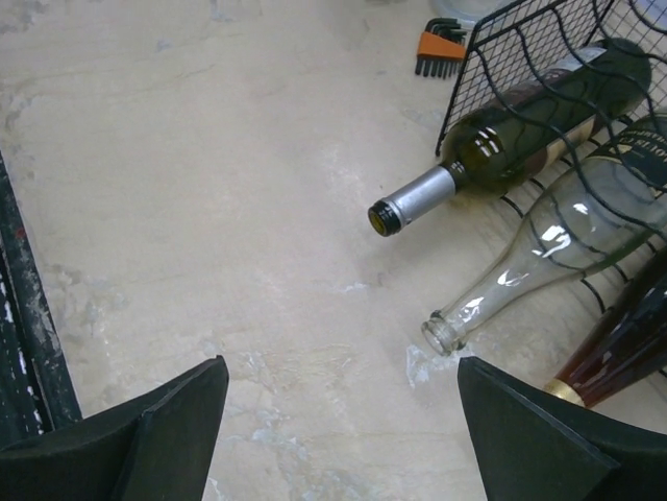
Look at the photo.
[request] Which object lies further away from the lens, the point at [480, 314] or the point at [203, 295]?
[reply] point at [203, 295]
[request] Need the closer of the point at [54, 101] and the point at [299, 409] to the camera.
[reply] point at [299, 409]
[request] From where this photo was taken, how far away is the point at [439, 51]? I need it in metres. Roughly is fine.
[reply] 0.48
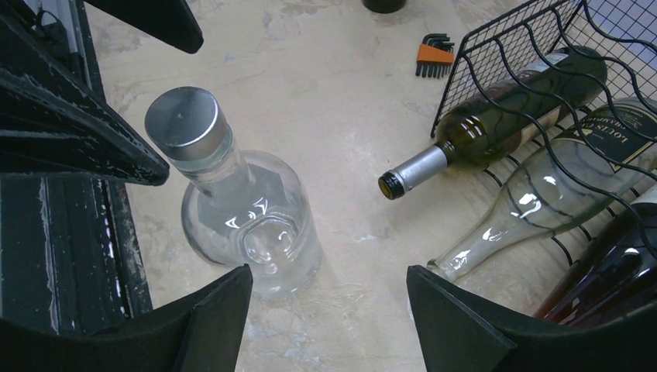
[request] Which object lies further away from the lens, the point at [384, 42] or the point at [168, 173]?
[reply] point at [384, 42]
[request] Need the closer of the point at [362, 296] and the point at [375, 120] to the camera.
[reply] point at [362, 296]
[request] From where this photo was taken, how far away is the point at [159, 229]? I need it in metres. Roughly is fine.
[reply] 0.38
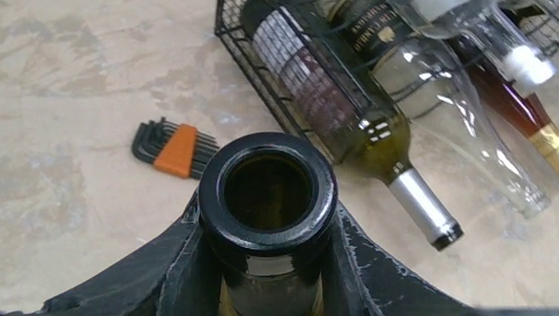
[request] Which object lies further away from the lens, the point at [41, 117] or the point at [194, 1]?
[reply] point at [194, 1]
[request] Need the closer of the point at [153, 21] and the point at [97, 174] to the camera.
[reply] point at [97, 174]
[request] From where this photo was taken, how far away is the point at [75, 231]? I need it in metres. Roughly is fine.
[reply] 0.41
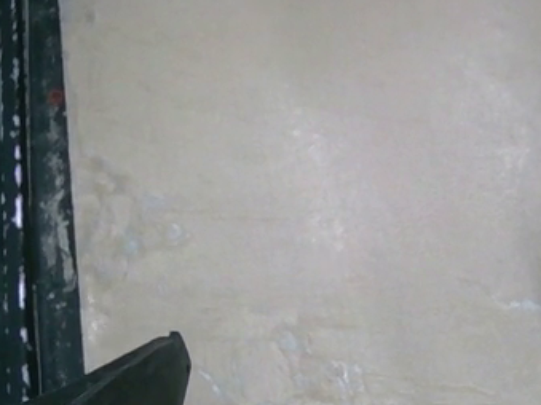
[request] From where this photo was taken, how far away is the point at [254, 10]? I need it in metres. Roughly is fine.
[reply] 0.45
